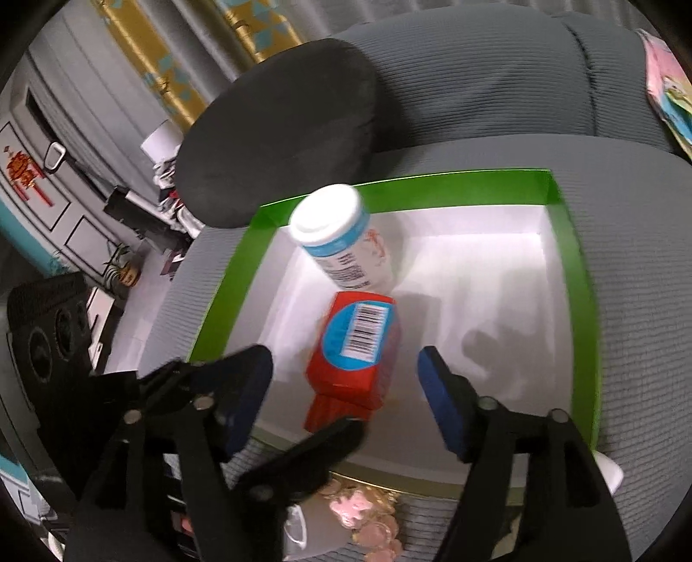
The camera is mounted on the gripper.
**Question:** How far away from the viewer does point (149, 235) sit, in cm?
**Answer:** Its depth is about 103cm.

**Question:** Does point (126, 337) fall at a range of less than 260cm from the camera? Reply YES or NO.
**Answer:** YES

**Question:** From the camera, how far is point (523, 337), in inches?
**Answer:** Somewhere near 6in.

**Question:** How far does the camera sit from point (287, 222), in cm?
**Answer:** The depth is 27cm.

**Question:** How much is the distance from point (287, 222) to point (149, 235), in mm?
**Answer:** The distance is about 1200mm.

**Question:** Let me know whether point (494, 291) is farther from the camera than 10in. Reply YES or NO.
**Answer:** NO

